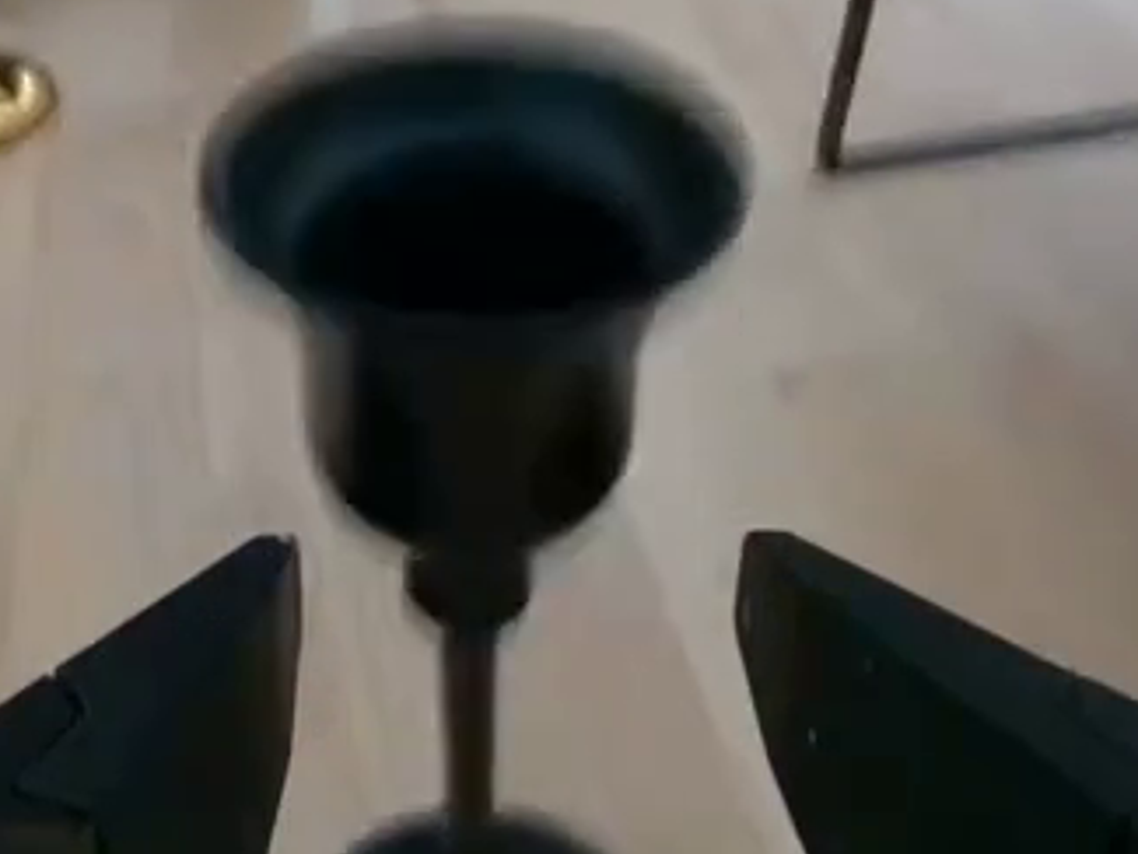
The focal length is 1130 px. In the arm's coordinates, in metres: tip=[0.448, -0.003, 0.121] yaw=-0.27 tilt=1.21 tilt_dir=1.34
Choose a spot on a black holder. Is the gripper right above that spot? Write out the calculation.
Black holder: pixel (477, 183)
Going straight down, the gripper lands at: (526, 578)
Gap right in the image ≈ -0.002 m
Gap up in the image ≈ 0.003 m
Image right, in the arm's axes = (cos(yaw), sin(yaw)) = (cos(-0.27), sin(-0.27)) = (0.964, -0.267)
Image up, in the arm's axes = (-sin(yaw), cos(yaw)) = (0.267, 0.964)
Move = gap right × image right + gap up × image up = -0.002 × (0.964, -0.267) + 0.003 × (0.267, 0.964) = (-0.001, 0.003) m
New position = tip + move = (0.448, -0.003) + (-0.001, 0.003) = (0.447, 0.000) m
Distance to move = √((-0.001)² + 0.003²) = 0.003 m
Lined up (within 0.02 m)? 0.003 < 0.02, so yes
